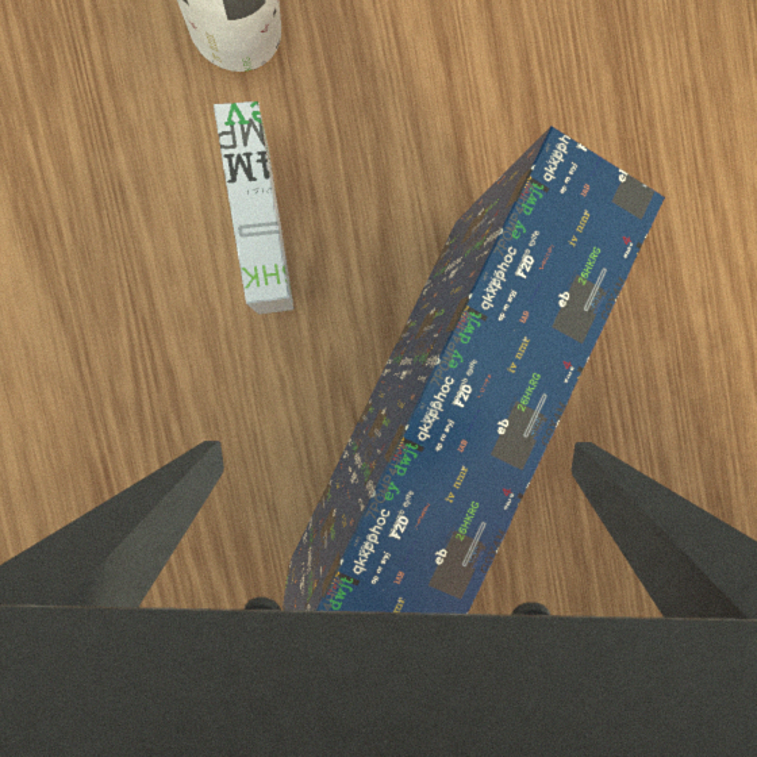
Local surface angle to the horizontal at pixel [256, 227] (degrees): 0
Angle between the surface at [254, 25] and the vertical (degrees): 0
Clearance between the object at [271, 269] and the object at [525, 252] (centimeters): 6.7
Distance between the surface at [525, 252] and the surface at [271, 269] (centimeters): 12.2
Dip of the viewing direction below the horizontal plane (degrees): 82
